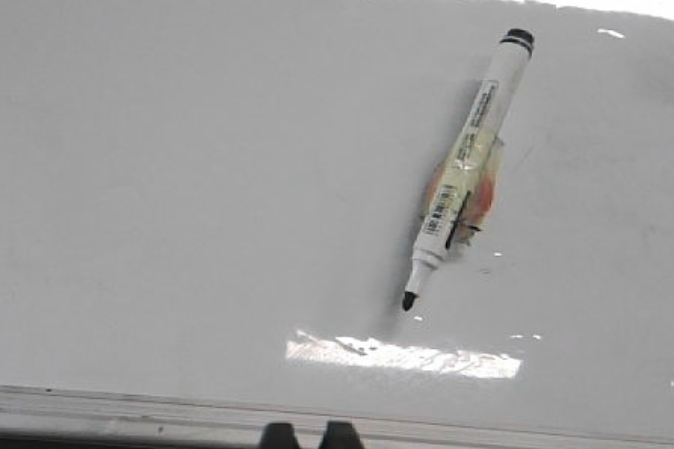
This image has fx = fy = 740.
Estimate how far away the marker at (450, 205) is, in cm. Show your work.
Real span ~ 13.4 cm
Opposite edges: (403, 308), (529, 35)
Apparent span = sqrt((529 - 403)**2 + (308 - 35)**2) = 301 px
Depth = focal length * real span / apparent span = 740 * 13.4 / 301 = 32.9 cm
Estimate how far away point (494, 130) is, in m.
0.325
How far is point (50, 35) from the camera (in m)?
0.334
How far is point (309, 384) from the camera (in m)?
0.320
